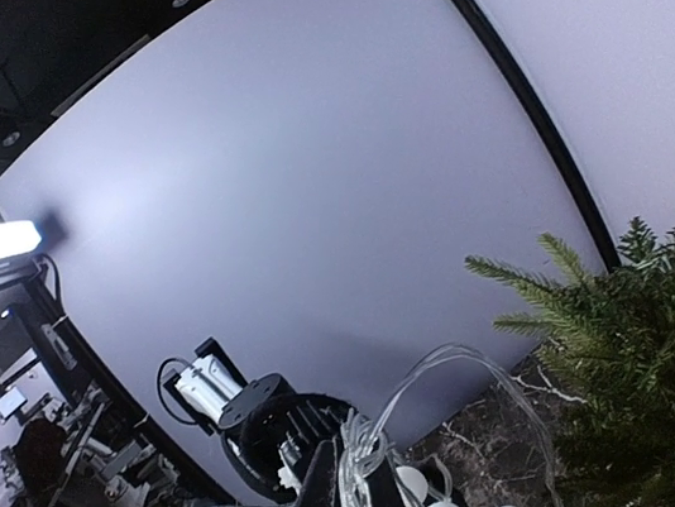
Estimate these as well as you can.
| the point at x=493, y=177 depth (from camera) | 81 centimetres |
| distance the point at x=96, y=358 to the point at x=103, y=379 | 4 centimetres |
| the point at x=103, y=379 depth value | 74 centimetres |
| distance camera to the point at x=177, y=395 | 49 centimetres |
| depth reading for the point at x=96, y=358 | 74 centimetres |
